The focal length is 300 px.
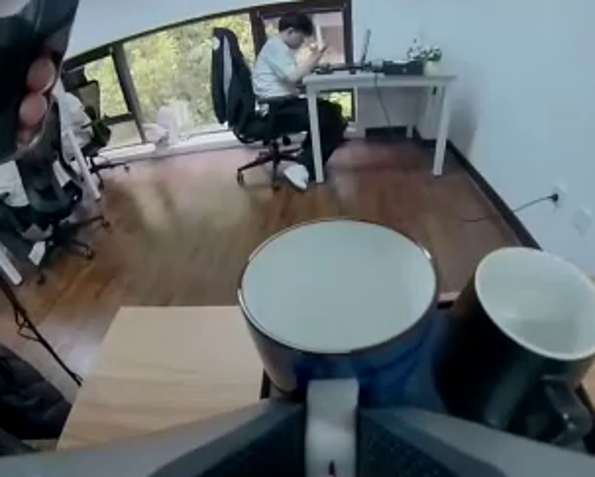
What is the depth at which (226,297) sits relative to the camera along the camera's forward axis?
1.408 m

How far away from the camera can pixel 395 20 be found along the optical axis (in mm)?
2160

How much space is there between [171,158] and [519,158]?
10.051 feet

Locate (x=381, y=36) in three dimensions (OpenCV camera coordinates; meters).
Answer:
(0.702, -1.796, 2.270)

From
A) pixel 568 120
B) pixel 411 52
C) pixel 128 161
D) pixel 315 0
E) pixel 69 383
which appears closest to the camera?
pixel 568 120

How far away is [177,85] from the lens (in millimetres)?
2947

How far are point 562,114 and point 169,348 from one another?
5.049ft

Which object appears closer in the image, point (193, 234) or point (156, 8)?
point (193, 234)

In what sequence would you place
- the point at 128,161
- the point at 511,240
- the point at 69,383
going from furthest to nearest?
the point at 128,161, the point at 511,240, the point at 69,383

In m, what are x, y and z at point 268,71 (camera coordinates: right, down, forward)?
(-0.213, -1.117, 1.859)

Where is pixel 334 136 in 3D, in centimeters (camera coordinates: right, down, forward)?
(26.9, -76.5, 213.9)

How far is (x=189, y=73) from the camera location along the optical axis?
285.0 cm

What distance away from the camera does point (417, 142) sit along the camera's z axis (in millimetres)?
2539

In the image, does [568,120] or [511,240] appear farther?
[511,240]

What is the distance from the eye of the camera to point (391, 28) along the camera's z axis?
220.7 centimetres

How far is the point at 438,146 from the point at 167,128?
2.719 metres

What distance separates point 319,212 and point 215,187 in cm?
96.2

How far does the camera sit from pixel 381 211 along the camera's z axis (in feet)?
5.811

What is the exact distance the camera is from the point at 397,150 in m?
2.440

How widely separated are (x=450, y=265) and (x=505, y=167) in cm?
71.0

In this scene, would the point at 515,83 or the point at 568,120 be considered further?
the point at 515,83

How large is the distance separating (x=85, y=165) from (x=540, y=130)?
10.734 feet

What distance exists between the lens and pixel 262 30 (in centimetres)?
247.4
